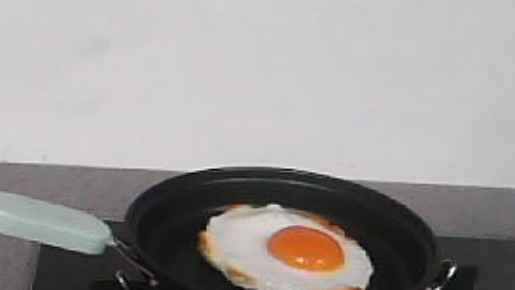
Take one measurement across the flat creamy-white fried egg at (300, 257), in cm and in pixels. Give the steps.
True size ≈ 9.4 cm
Endpoints: (202, 231), (370, 276)
Size in the image = √((370 - 202)² + (276 - 231)²) = 174 px
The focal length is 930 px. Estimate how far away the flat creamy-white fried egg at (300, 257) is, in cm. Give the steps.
Distance from the camera = focal length · true size / size in the image = 930 · 9.4 / 174 = 50.2 cm
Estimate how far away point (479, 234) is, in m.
0.689
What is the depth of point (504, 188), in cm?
76.5
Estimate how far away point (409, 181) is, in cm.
77.5
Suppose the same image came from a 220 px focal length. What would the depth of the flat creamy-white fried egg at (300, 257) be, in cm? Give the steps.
Distance from the camera = focal length · true size / size in the image = 220 · 9.4 / 174 = 11.9 cm
